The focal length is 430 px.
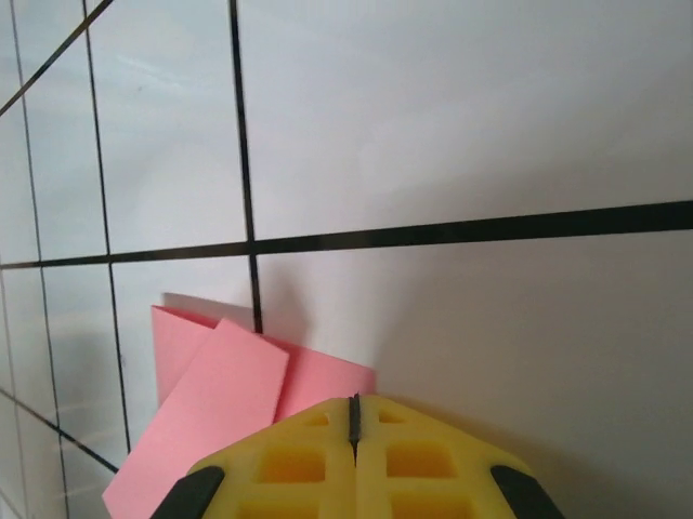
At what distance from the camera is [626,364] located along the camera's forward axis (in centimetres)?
6.4

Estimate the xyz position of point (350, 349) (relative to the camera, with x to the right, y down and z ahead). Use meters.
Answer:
(0.001, 0.020, 0.099)

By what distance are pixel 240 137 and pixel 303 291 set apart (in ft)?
0.155

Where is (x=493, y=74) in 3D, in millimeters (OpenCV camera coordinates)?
(25, -33, 73)

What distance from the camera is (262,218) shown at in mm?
115

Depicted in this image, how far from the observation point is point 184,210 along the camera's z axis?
0.140m

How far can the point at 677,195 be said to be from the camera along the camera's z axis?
2.30 inches

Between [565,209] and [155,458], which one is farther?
[155,458]

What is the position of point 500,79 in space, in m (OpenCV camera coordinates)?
(0.026, -0.031, 0.072)

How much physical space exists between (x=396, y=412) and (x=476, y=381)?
16 millimetres

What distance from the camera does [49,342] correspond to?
251 mm

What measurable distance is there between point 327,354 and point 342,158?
0.046 meters

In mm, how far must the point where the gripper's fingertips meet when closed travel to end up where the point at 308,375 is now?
20

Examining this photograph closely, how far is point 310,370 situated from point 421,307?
1.46 inches

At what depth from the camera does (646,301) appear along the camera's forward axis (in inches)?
2.43

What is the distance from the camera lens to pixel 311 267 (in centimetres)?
10.5

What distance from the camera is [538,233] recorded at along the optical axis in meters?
0.071

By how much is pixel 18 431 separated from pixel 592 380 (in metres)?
0.395

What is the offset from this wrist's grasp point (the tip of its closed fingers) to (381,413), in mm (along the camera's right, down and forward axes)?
(5, -6, -11)

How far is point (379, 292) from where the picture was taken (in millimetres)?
93

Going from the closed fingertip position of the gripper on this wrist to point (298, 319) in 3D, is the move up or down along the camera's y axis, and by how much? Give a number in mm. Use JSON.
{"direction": "up", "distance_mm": 20}

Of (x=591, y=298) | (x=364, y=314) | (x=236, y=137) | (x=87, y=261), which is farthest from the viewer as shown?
(x=87, y=261)

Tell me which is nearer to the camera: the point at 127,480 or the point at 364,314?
the point at 364,314

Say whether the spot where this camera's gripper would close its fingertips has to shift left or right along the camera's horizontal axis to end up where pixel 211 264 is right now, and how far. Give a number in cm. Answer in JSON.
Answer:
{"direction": "left", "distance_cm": 4.4}

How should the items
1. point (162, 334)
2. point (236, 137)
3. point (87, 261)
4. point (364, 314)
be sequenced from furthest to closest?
1. point (87, 261)
2. point (162, 334)
3. point (236, 137)
4. point (364, 314)

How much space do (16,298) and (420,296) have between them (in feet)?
1.037

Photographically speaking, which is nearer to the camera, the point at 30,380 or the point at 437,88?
the point at 437,88
